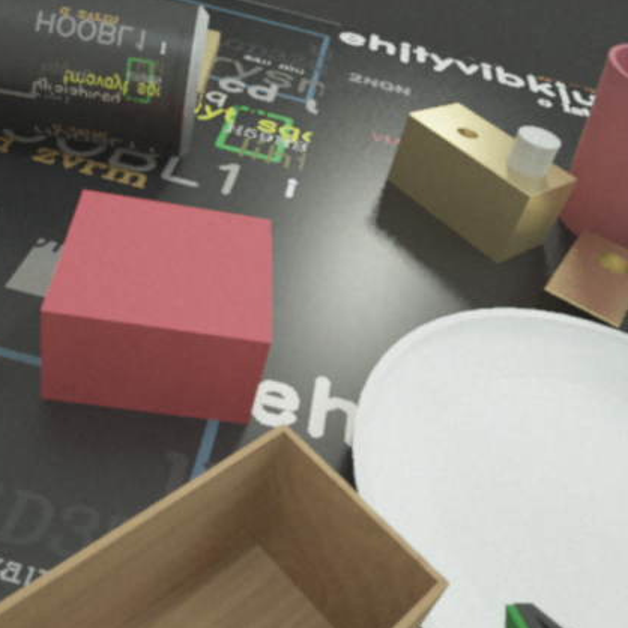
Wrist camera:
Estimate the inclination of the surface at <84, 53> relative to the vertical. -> approx. 33°
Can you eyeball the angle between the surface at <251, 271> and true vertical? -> approx. 90°
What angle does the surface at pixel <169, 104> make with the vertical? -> approx. 8°
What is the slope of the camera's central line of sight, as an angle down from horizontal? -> approx. 40°
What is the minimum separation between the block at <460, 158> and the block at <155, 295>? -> approx. 13 centimetres
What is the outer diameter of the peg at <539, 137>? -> approx. 2 centimetres
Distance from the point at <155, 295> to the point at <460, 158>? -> approx. 20 centimetres
